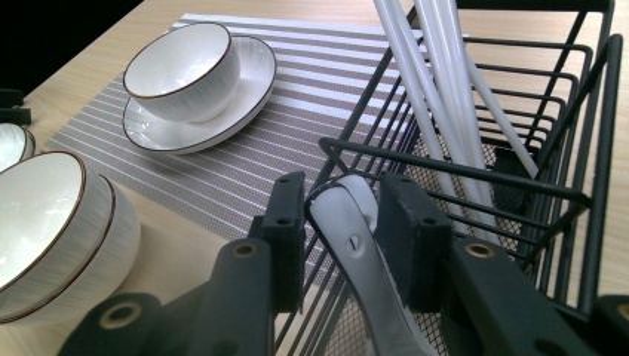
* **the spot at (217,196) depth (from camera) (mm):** 298
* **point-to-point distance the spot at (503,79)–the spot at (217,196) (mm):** 286
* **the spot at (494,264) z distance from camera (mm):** 65
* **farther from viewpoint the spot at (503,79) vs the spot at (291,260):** spot at (503,79)
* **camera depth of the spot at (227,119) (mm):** 342
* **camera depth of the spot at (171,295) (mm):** 252
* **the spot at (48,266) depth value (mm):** 188
